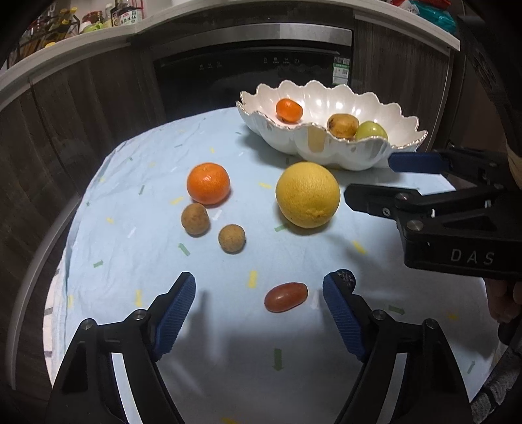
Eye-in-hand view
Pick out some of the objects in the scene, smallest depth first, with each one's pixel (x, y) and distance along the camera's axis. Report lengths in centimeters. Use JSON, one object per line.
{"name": "large yellow citrus fruit", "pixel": [307, 194], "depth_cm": 14.5}
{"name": "brown longan", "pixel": [232, 237], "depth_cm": 15.5}
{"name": "brown longan", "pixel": [195, 219], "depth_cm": 16.6}
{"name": "white scalloped bowl", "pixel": [310, 139], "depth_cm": 17.4}
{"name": "green fruit", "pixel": [367, 128], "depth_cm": 21.3}

